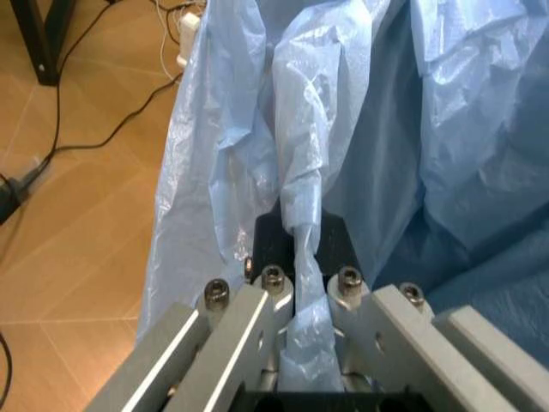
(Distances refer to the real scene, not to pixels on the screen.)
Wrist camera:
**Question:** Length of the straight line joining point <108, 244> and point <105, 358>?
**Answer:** 24.5 cm

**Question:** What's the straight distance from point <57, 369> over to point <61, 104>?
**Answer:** 68.3 cm

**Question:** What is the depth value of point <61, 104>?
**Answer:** 96.8 cm

